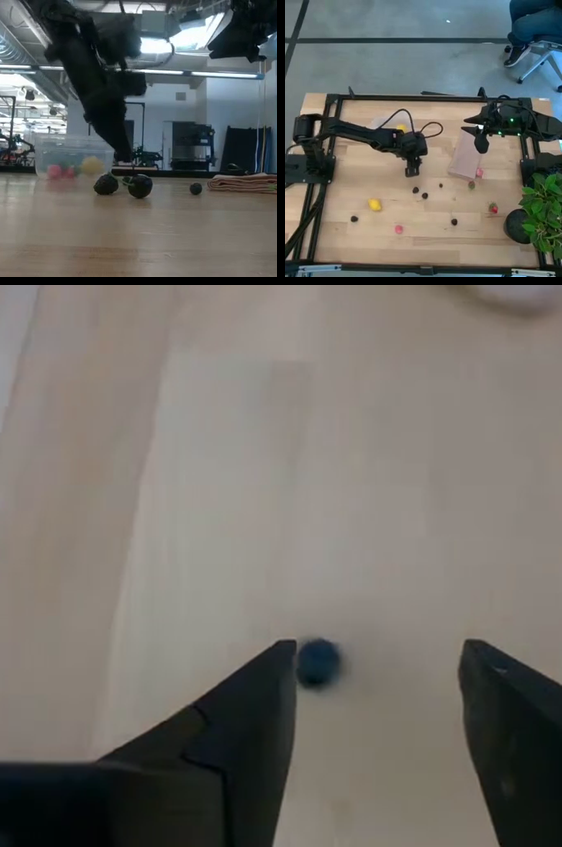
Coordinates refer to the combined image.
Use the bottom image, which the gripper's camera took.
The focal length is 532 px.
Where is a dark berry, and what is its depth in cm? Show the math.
Location: (318, 664)
Opposite edges: (320, 637), (320, 690)
Size in pixels = 690 - 637 = 53 px
True size ≈ 1.5 cm
Distance = focal length · true size / size in pixels = 532 · 1.5 / 53 = 15.1 cm
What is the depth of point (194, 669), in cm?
15.6
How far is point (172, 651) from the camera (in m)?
0.157
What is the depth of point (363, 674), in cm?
15.5
